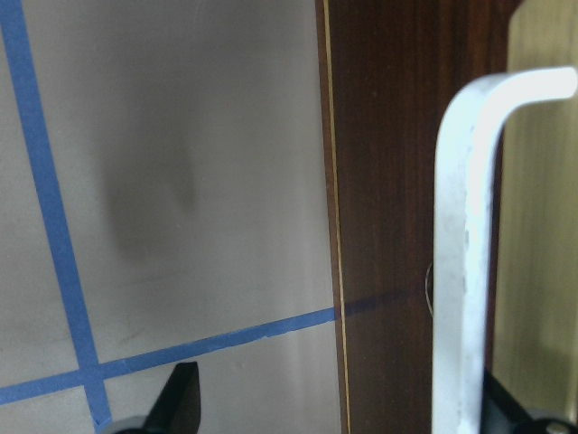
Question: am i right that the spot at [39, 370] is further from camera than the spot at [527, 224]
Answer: yes

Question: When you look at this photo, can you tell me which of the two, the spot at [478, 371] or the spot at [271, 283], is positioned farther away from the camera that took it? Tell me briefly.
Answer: The spot at [271, 283] is the more distant one.

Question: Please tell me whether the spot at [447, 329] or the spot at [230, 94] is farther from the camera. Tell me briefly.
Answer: The spot at [230, 94] is farther.

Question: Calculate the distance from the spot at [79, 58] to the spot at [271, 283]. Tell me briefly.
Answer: I'd say 16 cm.

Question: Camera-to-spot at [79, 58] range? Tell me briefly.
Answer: Maybe 20 cm.

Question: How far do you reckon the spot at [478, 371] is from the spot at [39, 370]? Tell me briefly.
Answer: About 22 cm apart.

